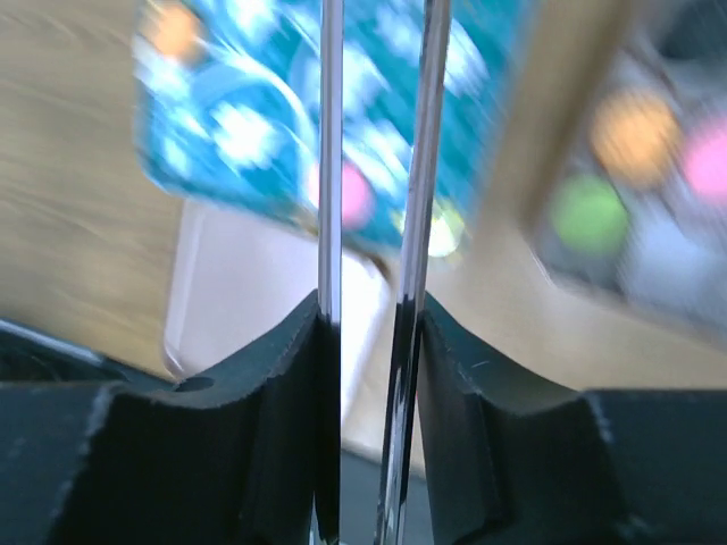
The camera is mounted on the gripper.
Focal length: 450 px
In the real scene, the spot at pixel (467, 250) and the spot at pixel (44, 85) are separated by 37.6 centimeters, point to point.
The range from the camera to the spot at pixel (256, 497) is 7.0 centimeters.
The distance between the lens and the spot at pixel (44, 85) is 37.0 centimeters.
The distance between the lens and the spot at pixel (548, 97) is 28.6 centimeters.
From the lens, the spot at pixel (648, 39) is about 23.8 centimeters away.
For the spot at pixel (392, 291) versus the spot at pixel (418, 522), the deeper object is the spot at pixel (418, 522).
